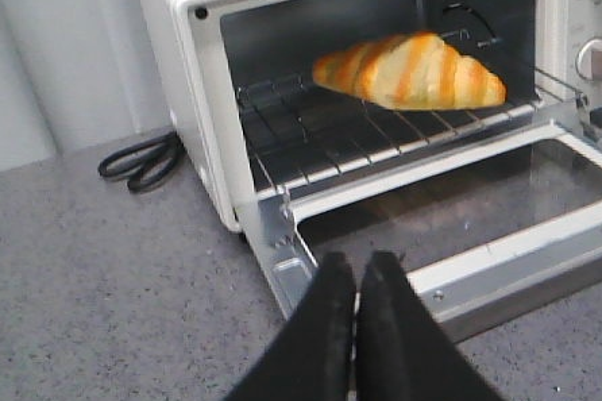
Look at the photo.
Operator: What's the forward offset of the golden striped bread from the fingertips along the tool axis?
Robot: Still 36.5 centimeters.
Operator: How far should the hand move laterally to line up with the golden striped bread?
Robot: About 3.9 centimeters to the right, I think.
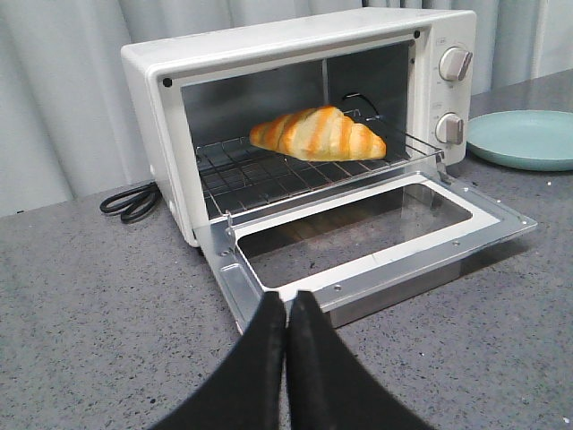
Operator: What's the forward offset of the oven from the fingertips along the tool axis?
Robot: Still 33.4 centimeters.
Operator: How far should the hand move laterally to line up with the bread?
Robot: About 3.8 centimeters to the right, I think.
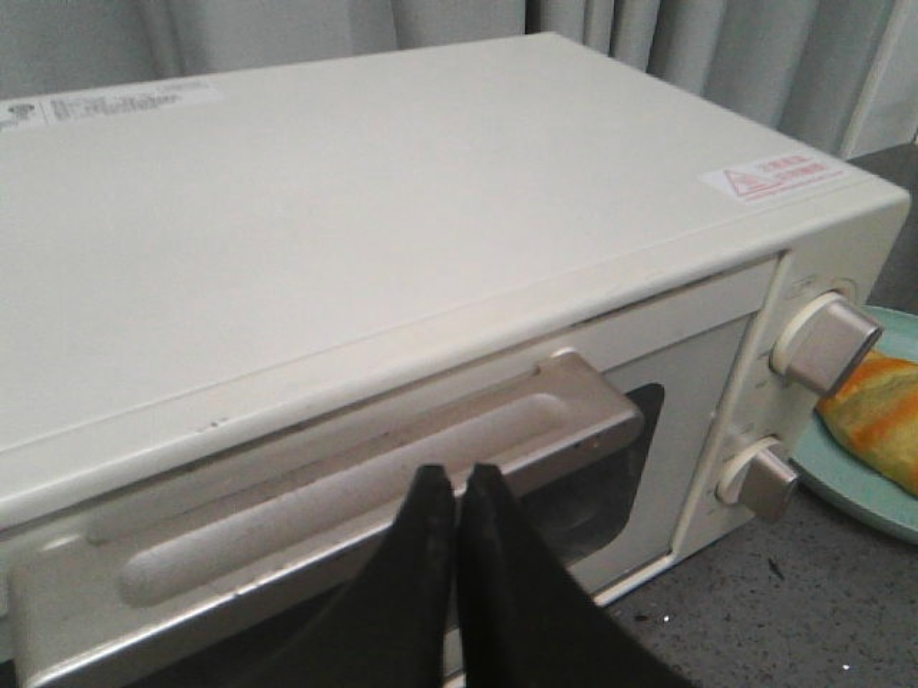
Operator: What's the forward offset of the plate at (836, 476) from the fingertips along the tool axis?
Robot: Still 23.8 centimeters.
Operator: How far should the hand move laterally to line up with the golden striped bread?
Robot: About 23.3 centimeters to the right, I think.
